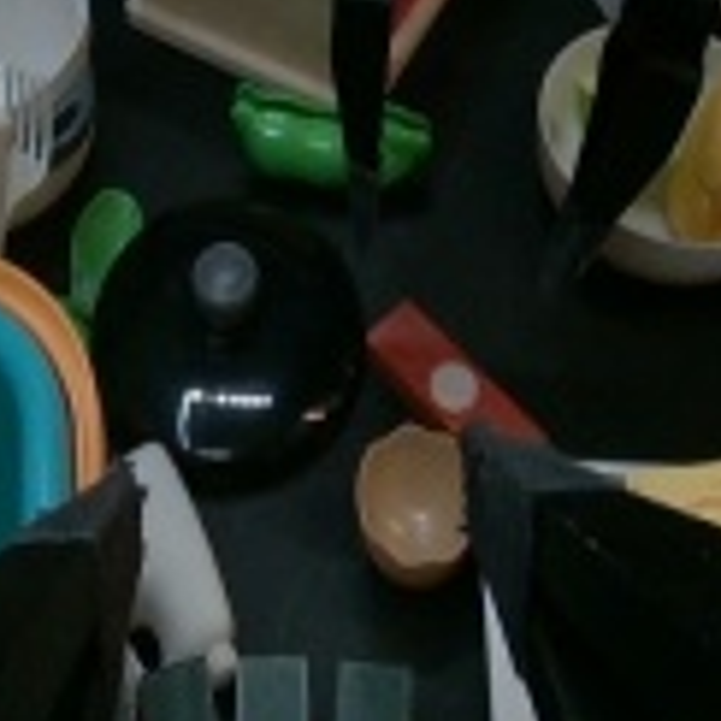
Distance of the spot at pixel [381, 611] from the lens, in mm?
338 mm
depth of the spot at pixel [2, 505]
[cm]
24 cm
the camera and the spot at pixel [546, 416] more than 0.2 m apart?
yes
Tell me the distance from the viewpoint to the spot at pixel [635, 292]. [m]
0.43 m
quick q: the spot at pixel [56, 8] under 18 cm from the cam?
no
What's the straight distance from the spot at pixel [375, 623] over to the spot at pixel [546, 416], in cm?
10 cm
